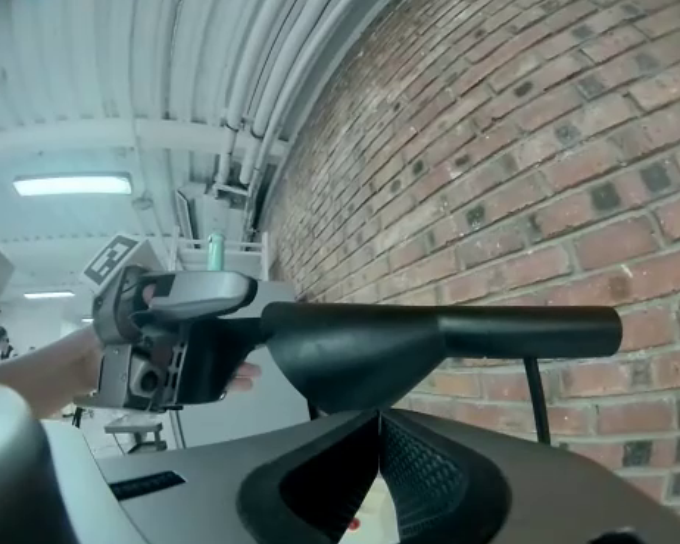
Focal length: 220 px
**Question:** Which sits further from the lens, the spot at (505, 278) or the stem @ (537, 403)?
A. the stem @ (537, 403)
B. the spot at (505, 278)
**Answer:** B

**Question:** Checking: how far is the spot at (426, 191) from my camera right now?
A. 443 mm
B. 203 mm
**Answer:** A

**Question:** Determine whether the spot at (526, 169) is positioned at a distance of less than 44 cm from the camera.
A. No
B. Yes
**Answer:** B

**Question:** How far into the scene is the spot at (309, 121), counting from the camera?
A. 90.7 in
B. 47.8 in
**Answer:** B

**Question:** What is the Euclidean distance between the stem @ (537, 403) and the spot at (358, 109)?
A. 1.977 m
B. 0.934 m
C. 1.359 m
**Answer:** B

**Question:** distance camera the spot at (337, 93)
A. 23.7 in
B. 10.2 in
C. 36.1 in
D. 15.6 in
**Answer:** C

